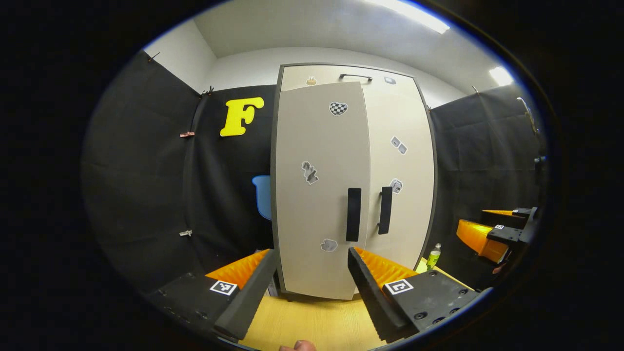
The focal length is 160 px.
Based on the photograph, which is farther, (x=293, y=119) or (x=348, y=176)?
(x=293, y=119)

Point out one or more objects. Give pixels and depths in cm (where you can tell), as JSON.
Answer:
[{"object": "small green bottle", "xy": [433, 256]}, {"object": "thin dark bar handle", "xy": [356, 76], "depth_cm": 40.3}, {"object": "pale wooden desk", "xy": [312, 324]}]

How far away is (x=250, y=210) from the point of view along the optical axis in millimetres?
928

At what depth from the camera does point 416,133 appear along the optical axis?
1.215 ft

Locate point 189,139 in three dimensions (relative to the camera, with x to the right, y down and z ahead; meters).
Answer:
(-0.873, -0.307, 0.816)

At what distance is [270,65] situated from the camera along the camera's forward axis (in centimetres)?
95.4

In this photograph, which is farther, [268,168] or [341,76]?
[268,168]

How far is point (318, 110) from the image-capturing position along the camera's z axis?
0.375 meters

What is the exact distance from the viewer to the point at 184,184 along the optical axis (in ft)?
2.528

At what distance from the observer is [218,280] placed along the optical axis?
65 mm

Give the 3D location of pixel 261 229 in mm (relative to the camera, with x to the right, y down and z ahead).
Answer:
(-341, 386, 938)

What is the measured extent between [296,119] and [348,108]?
14.8 cm

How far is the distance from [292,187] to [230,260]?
0.972m

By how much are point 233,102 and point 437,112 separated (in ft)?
4.746

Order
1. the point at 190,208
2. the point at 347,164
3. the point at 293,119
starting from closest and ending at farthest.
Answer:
1. the point at 347,164
2. the point at 293,119
3. the point at 190,208

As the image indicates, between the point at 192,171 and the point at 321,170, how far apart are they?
951mm

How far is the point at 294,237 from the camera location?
41.8 cm

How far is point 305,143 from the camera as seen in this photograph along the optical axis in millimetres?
393
